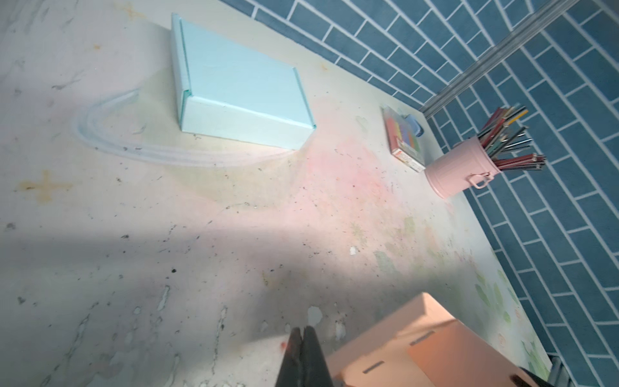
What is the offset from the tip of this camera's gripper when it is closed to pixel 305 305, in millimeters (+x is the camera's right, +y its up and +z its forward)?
(5, -38, 127)

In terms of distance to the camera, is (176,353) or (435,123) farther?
(435,123)

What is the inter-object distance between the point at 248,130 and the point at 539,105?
2.537ft

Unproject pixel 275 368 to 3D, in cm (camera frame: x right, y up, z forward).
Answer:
(-2.1, -12.3, 18.3)

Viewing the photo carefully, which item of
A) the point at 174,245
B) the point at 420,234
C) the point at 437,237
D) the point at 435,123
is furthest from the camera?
the point at 435,123

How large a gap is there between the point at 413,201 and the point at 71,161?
1.619ft

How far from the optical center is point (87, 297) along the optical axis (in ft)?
0.461

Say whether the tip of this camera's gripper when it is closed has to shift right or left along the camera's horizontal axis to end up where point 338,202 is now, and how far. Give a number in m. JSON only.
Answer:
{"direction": "right", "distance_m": 0.055}

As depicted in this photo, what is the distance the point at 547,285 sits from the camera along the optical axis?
1.819ft

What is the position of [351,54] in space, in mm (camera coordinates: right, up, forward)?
(124, 360, 534)

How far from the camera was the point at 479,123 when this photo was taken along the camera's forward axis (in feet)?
2.202

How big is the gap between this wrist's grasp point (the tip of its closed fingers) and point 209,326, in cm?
10.9

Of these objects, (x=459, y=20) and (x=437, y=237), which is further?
(x=459, y=20)

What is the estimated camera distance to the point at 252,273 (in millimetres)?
205

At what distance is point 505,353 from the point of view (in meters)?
0.407

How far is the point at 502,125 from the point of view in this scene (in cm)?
40.2

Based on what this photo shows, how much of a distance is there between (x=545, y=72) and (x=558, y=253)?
1.424 feet

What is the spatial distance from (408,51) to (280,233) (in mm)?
607

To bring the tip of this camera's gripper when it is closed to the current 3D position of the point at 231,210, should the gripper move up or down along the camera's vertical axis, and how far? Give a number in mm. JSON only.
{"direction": "up", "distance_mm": 51}

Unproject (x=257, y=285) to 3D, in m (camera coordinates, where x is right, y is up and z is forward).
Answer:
(-0.041, -0.065, 0.203)

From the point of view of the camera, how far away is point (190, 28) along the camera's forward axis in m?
0.227

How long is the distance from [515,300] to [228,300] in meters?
0.709

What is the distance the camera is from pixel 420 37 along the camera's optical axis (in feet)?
1.773

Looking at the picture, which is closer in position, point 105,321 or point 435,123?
point 105,321

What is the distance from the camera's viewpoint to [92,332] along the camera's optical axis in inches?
5.33

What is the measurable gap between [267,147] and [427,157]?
0.507 metres

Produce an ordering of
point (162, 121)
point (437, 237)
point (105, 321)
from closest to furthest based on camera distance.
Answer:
point (105, 321) < point (162, 121) < point (437, 237)
